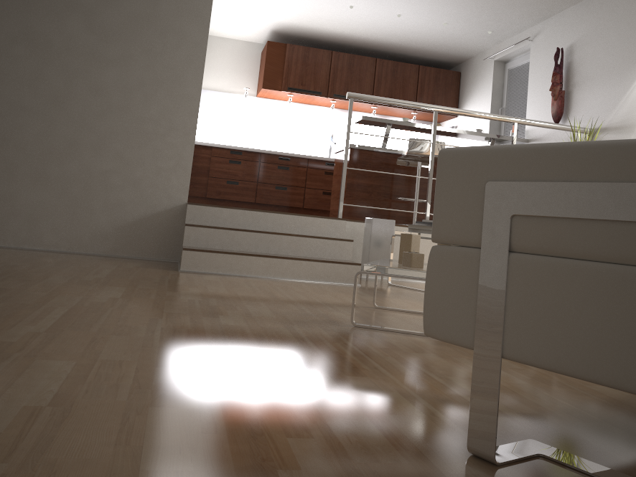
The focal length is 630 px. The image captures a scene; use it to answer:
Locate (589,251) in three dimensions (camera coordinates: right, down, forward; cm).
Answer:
(44, 2, 103)

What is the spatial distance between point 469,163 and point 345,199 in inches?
205

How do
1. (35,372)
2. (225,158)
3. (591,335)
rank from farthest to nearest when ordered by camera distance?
(225,158), (35,372), (591,335)

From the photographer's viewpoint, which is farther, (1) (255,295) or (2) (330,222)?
(2) (330,222)

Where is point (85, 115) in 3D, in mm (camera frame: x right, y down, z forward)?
(-1742, -921, 4651)

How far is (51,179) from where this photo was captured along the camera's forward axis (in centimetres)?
463

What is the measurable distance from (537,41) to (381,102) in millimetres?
2553

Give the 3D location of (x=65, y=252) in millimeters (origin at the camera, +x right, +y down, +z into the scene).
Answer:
(-1835, 92, 4667)

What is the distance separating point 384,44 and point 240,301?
19.2ft

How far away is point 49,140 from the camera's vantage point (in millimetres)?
4610

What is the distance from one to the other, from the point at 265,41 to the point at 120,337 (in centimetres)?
712

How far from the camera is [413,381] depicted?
1737mm

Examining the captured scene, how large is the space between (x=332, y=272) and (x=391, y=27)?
13.3 ft

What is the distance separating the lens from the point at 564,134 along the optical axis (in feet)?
19.7

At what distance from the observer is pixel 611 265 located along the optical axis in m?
1.00

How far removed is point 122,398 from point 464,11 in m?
6.10

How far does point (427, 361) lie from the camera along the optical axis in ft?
6.67

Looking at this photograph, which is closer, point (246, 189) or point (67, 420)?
point (67, 420)

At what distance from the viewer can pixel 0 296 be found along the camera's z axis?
2445mm

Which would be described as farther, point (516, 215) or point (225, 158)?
point (225, 158)

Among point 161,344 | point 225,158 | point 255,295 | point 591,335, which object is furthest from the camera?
point 225,158

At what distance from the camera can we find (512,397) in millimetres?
1680

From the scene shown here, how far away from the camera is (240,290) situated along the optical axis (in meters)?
3.43
